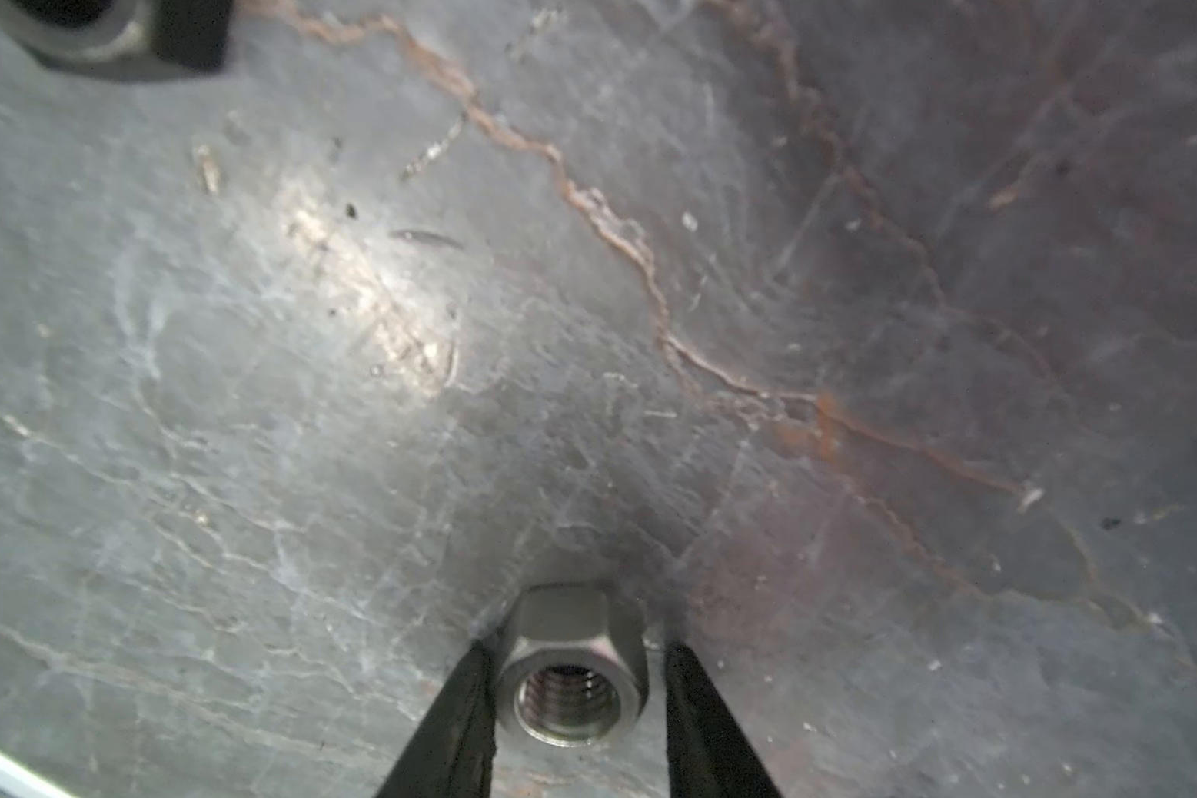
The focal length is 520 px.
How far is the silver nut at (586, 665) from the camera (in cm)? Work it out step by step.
Real size ≈ 2.3 cm
Endpoints: (497, 665), (646, 665)
Apparent size = 646 - 497 = 149 px
Depth = focal length × real size / apparent size = 520 × 2.3 / 149 = 8.0 cm
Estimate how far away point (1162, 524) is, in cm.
8.4
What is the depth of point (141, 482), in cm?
8.4
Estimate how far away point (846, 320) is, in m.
0.073
